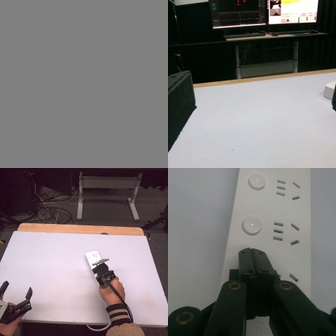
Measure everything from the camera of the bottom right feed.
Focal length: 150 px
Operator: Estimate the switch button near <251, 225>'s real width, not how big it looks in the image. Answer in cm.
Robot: 1.5cm
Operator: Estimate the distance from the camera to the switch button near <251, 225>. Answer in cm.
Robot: 12.5cm
